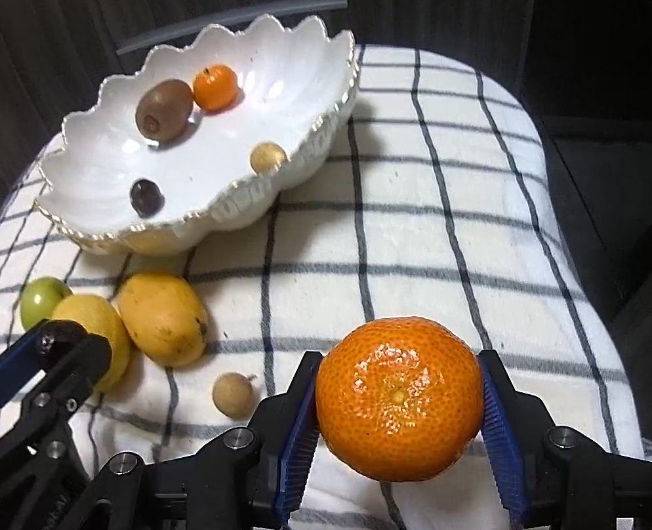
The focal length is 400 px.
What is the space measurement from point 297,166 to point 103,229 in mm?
167

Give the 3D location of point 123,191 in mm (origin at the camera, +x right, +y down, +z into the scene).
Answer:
(-184, -63, 327)

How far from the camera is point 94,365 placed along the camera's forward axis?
0.151m

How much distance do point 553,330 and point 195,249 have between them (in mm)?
239

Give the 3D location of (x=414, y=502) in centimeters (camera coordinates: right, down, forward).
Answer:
(3.6, 11.0, 16.1)

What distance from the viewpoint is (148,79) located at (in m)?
0.369

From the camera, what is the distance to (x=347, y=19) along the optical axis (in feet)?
2.500

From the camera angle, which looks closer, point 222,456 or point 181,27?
point 222,456

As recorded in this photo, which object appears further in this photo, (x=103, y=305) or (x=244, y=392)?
(x=103, y=305)

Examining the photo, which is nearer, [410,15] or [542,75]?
[542,75]

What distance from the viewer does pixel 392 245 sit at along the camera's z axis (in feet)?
0.826

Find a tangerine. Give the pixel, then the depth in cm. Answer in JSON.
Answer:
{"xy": [401, 401], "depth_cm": 8.8}

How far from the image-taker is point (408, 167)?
0.956 ft

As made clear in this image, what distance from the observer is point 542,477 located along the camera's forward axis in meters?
0.060

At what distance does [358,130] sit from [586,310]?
0.750ft

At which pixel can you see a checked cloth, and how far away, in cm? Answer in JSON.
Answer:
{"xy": [458, 210], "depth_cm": 26.0}

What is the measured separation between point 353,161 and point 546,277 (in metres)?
0.167

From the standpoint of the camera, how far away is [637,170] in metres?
0.407

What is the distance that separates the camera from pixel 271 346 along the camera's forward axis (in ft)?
0.742
